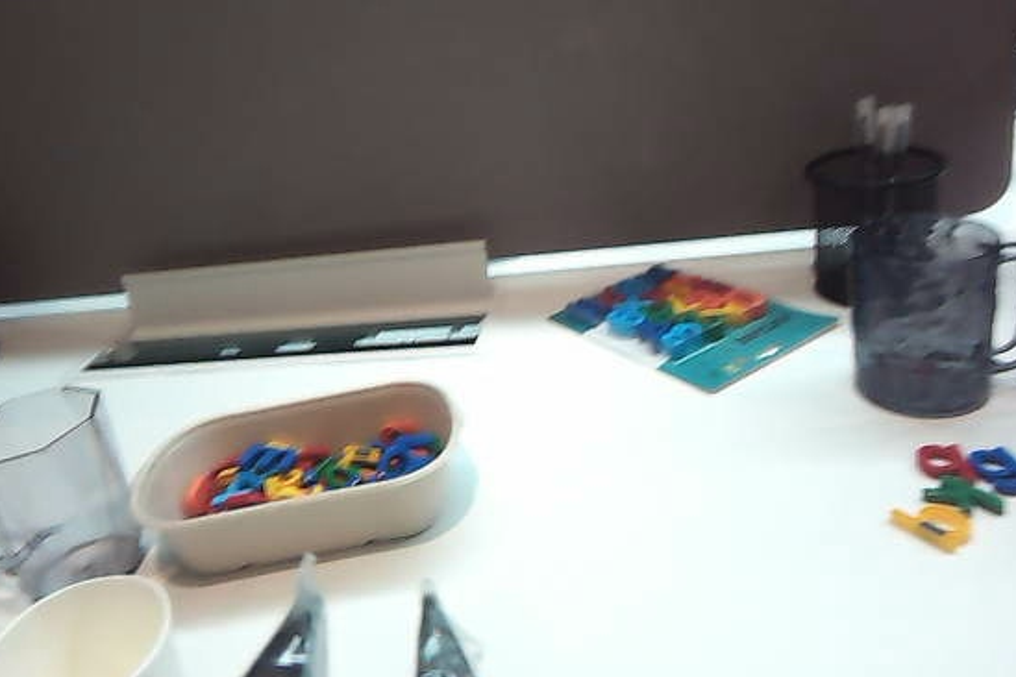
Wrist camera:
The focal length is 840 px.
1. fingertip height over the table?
I'd estimate 9.1 inches.
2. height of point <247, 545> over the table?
Its height is 0.9 inches.
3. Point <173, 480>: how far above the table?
Its height is 1.2 inches.
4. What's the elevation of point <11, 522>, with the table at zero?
It's 2.6 inches up.
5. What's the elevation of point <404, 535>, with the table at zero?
It's 0.0 inches up.
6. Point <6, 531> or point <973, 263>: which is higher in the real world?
Point <973, 263> is higher.
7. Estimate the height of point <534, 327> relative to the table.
It's 0.0 inches up.
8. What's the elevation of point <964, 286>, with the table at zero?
It's 3.2 inches up.
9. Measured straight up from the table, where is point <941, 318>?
It's 2.4 inches up.
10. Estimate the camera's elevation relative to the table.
It's 11.8 inches up.
